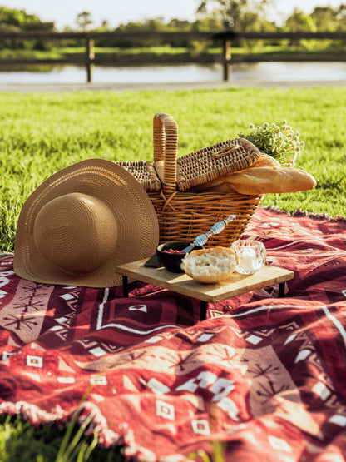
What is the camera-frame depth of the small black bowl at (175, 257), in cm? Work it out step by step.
Edge pixels: (156, 253), (185, 253)
Real span across the line of sight ≈ 12.5 cm
Span in the image = 185 − 156 = 29 px
Focal length ≈ 590 px
Distance from the camera = focal length × real span ÷ span in the image = 590 × 12.5 ÷ 29 = 254.3 cm
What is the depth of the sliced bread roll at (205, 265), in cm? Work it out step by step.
Edge pixels: (181, 268), (236, 261)
Real span across the line of sight ≈ 22.2 cm
Span in the image = √((236 − 181)² + (268 − 261)²) = 55 px
Distance from the camera = focal length × real span ÷ span in the image = 590 × 22.2 ÷ 55 = 238.1 cm
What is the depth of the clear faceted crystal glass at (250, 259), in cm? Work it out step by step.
Edge pixels: (249, 239), (249, 275)
Real span across the line of sight ≈ 15.4 cm
Span in the image = 275 − 239 = 36 px
Distance from the camera = focal length × real span ÷ span in the image = 590 × 15.4 ÷ 36 = 252.4 cm
